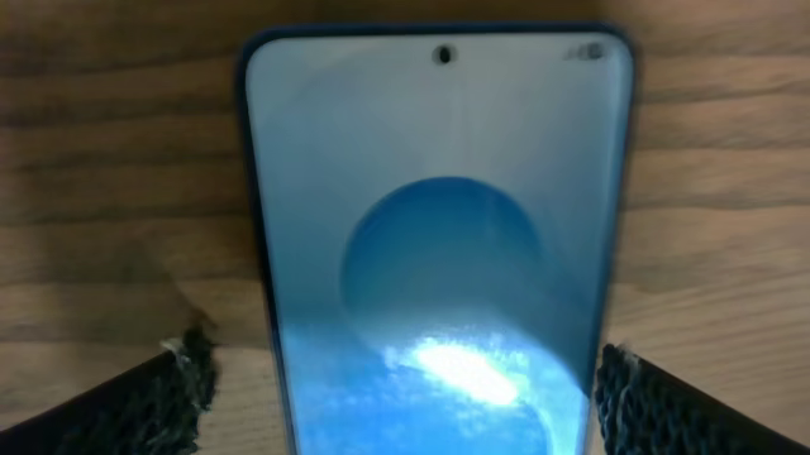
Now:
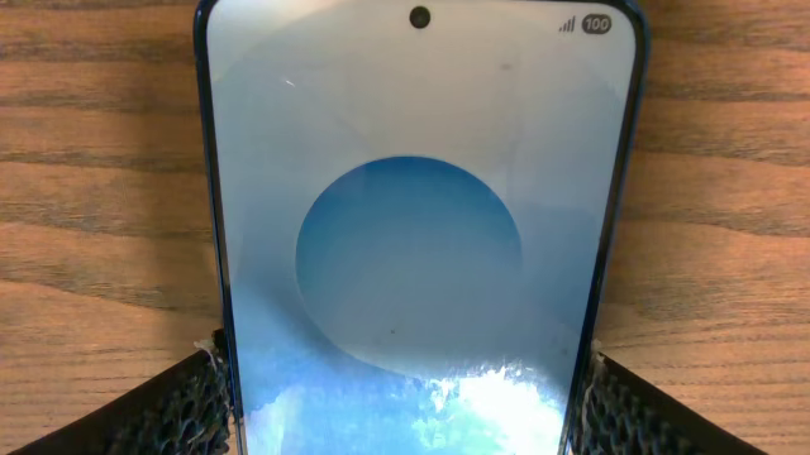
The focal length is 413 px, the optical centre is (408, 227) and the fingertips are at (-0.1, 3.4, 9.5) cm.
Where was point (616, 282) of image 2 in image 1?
[618, 265]
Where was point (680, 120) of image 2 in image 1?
[661, 121]
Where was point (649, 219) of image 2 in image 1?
[643, 207]
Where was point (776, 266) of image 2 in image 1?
[745, 235]
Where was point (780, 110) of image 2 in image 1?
[736, 106]
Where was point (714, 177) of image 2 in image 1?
[691, 166]
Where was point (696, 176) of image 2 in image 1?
[677, 167]
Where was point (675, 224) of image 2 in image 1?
[663, 209]
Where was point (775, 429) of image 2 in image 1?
[752, 372]
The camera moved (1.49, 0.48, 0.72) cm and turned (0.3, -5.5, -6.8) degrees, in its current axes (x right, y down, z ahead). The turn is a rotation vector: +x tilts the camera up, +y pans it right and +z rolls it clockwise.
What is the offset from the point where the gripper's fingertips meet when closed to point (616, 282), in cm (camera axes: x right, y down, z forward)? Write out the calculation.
Match in image 1: (618, 265)
Lens distortion: small
With the camera's turn undone = (618, 265) rotated by (-0.3, 5.5, 6.8) degrees = (664, 298)
Parallax in x = 664 - 616 = 48 px
Pixels from centre = 664 - 408 = 256 px
Depth = (focal length * move right - pixels from centre * move ahead) / parallax = (413 * 1.49 - 256 * 0.72) / 48 = (615.37 - 184.32) / 48 = 431.05 / 48 = 9.0 cm
Right of the camera = (x - centre x) * depth / focal length = (616 - 408) * 9.0 / 413 = 4.5 cm
Down from the camera = (y - centre y) * depth / focal length = (282 - 227) * 9.0 / 413 = 1.2 cm
From the fingertips = (right, down, depth) - fingertips = (4.5, 1.2, 9.0) - (-0.1, 3.4, 9.5) = (4.6, -2.2, -0.5) cm
Is that point where the fingertips would close? no
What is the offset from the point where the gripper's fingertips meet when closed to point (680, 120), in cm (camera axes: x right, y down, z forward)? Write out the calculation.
Match in image 1: (661, 121)
Lens distortion: small
With the camera's turn undone = (661, 121) rotated by (-0.3, 5.5, 6.8) degrees = (730, 151)
Parallax in x = 730 - 680 = 50 px
Pixels from centre = 730 - 408 = 322 px
Depth = (focal length * move right - pixels from centre * move ahead) / parallax = (413 * 1.49 - 322 * 0.72) / 50 = (615.37 - 231.84) / 50 = 383.53 / 50 = 7.7 cm
Right of the camera = (x - centre x) * depth / focal length = (680 - 408) * 7.7 / 413 = 5.1 cm
Down from the camera = (y - centre y) * depth / focal length = (120 - 227) * 7.7 / 413 = -2.0 cm
From the fingertips = (right, down, depth) - fingertips = (5.1, -2.0, 7.7) - (-0.1, 3.4, 9.5) = (5.2, -5.4, -1.8) cm
Is that point where the fingertips would close? no
